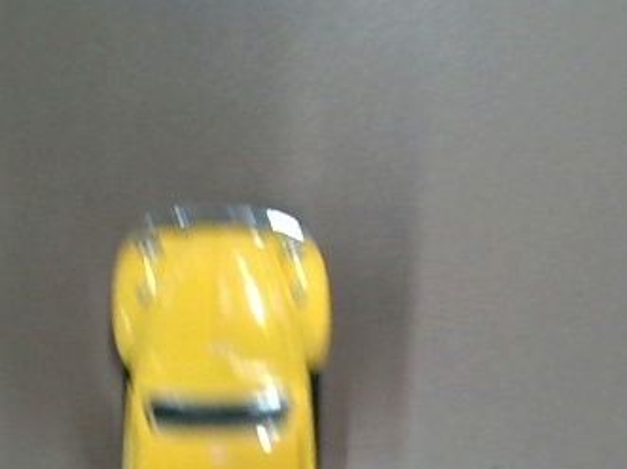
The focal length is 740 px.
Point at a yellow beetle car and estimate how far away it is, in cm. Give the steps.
Position in the image: (222, 288)
Opposite edges: (124, 452), (315, 452)
Apparent size = 315 - 124 = 191 px
True size ≈ 3.7 cm
Depth = focal length × true size / apparent size = 740 × 3.7 / 191 = 14.3 cm
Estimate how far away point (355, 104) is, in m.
0.17
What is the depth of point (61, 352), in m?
0.17
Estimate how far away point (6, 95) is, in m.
0.17
